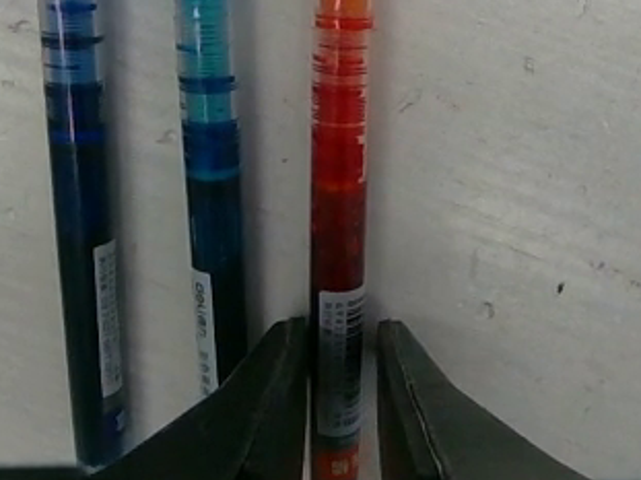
depth from camera for the teal pen seen at (211, 112)
1. 12.9 cm 2. 6.1 cm 3. 27.4 cm 4. 58.1 cm
1.

Depth comparison between the dark blue pen seen at (71, 112) and the spot at pixel (487, 375): which is farther?
1. the dark blue pen seen at (71, 112) 2. the spot at pixel (487, 375)
2.

How far does the spot at pixel (13, 343) lie from the point of view of this shot?
1. 15.4 cm 2. 33.2 cm
1.

Distance of the dark blue pen seen at (71, 112) relative to the teal pen seen at (211, 112)?
1. 4.2 cm 2. 2.2 cm
2.

